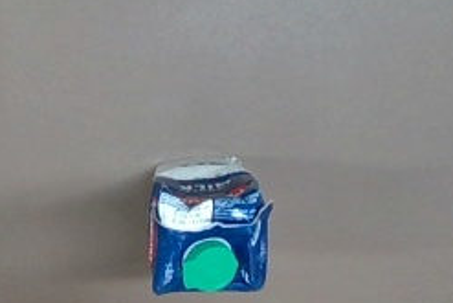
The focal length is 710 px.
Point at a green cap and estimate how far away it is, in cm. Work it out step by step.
Location: (208, 263)
Edges: (182, 265), (237, 265)
Size in pixels = 237 - 182 = 55 px
Real size ≈ 3.3 cm
Distance from the camera = focal length × real size / size in pixels = 710 × 3.3 / 55 = 42.6 cm
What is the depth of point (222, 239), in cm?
42.8
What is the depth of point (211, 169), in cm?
55.2
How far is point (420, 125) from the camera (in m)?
0.61
